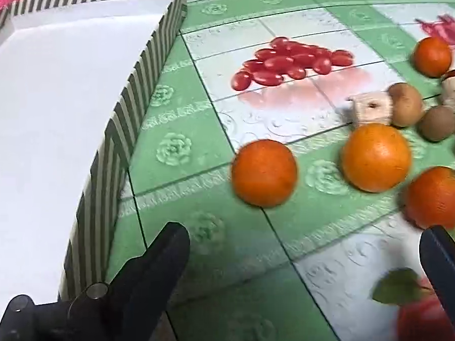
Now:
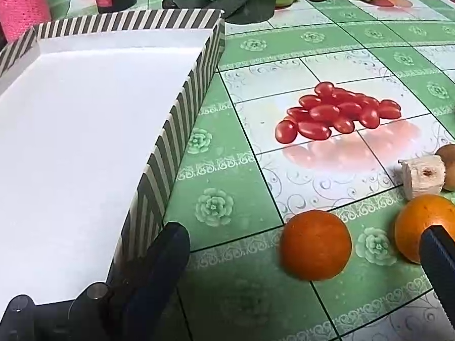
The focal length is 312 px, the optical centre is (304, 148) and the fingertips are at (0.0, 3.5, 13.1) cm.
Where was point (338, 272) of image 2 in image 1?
[289, 200]
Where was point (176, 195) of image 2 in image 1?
[140, 142]
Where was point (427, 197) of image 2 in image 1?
[373, 127]
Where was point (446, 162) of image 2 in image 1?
[393, 97]
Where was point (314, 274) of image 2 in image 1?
[266, 202]
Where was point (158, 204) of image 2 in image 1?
[124, 149]
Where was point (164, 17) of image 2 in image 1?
out of view
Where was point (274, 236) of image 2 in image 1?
[228, 170]
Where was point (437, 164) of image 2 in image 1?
[382, 98]
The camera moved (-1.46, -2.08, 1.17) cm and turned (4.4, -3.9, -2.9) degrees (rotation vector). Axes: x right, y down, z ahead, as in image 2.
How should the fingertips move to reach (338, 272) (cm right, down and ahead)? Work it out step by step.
In image 1: (289, 200)
Lens distortion: too large to triangulate
Depth ≈ 12.6 cm
Right of the camera ≈ 1.5 cm
Down from the camera ≈ 5.3 cm
From the fingertips = (right, down, depth) - fingertips = (1.5, 5.3, 12.6) - (0.0, 3.5, 13.1) = (1.5, 1.8, -0.5) cm
If I closed now, would that point be between the fingertips? maybe
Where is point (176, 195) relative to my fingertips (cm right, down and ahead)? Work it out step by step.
In image 1: (140, 142)
Lens distortion: too large to triangulate
Depth ≈ 15.5 cm
Right of the camera ≈ -6.9 cm
Down from the camera ≈ 2.5 cm
From the fingertips = (right, down, depth) - fingertips = (-6.9, 2.5, 15.5) - (0.0, 3.5, 13.1) = (-6.9, -1.0, 2.4) cm
If I closed now, would that point be between the fingertips? no
